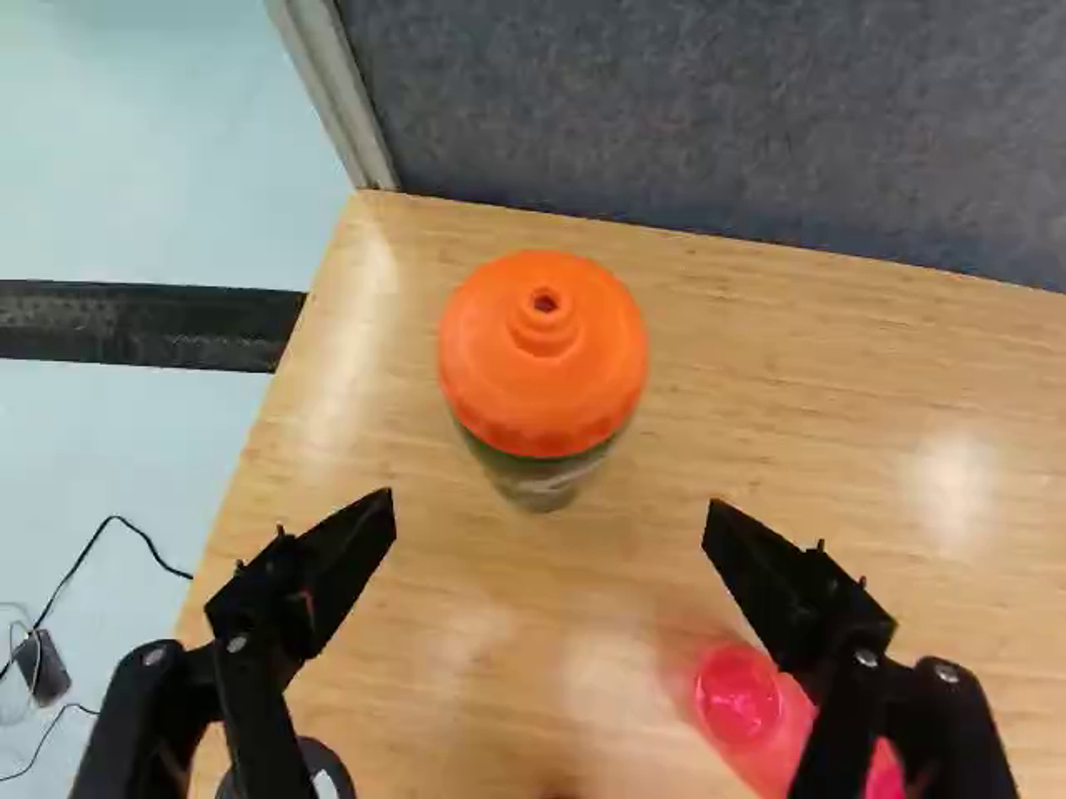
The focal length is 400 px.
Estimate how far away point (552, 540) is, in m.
0.300
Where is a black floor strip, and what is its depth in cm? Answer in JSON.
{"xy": [90, 323], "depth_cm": 116.6}
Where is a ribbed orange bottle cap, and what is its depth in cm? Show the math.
Location: (542, 345)
Endpoints: (438, 354), (647, 354)
Apparent size = 647 − 438 = 209 px
Real size ≈ 6.4 cm
Distance from the camera = focal length × real size ÷ apparent size = 400 × 6.4 ÷ 209 = 12.2 cm
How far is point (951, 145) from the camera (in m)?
0.306
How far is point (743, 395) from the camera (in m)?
0.341
